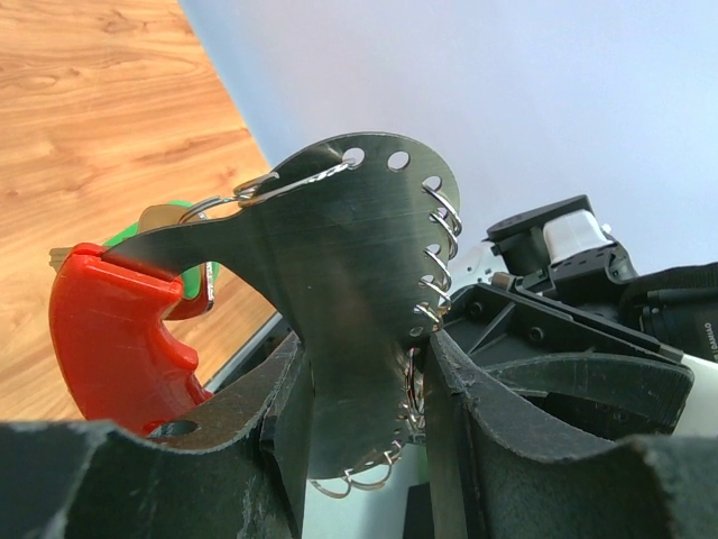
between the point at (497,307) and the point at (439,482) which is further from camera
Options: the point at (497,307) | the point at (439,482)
the point at (497,307)
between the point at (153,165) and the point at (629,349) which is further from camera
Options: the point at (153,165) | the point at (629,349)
the point at (153,165)
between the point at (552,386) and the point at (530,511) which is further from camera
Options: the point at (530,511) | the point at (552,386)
the point at (552,386)
